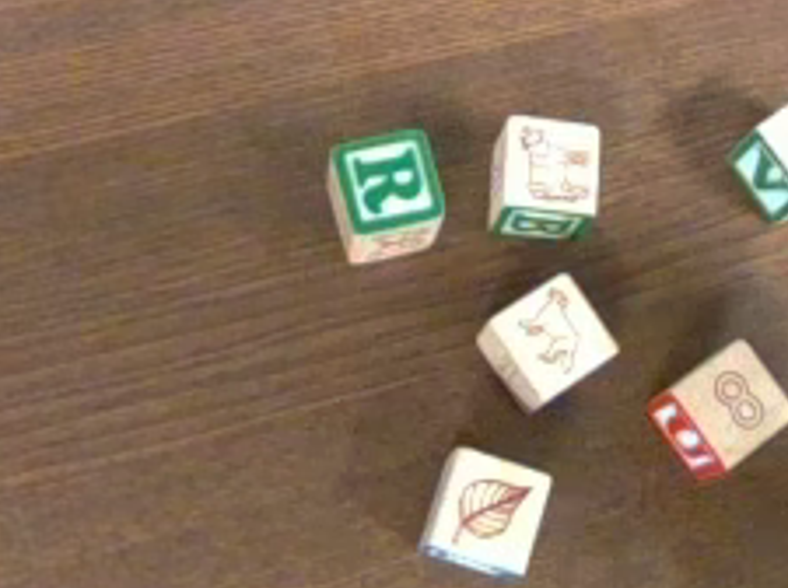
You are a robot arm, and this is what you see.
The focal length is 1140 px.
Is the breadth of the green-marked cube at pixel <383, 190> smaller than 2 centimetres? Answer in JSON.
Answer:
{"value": false}
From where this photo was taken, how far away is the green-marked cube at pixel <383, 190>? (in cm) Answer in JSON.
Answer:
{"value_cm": 35}
